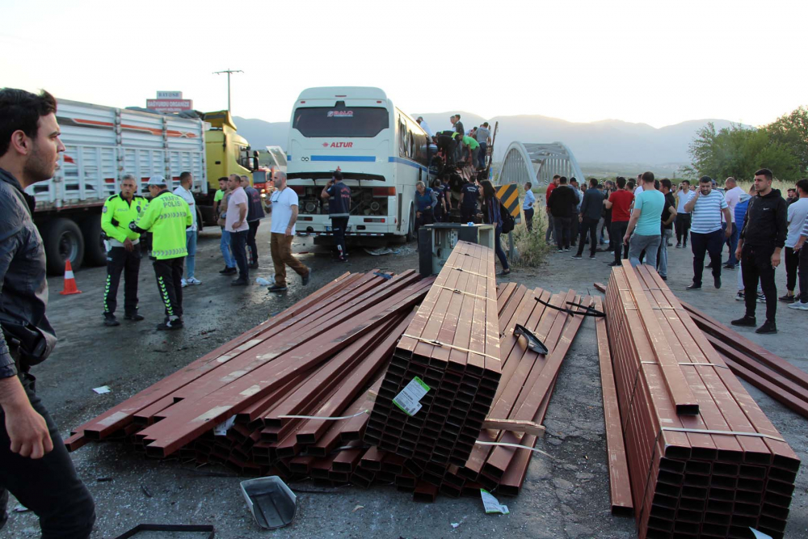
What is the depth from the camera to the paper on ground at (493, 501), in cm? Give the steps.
Edge pixels: (480, 490), (509, 512)
Actual size across the line of sight ≈ 21.8 cm
Size in the image = sqrt((509 - 480)^2 + (512 - 490)^2) = 36 px
Focal length ≈ 550 px
Distance = focal length * actual size / size in the image = 550 * 21.8 / 36 = 333.1 cm
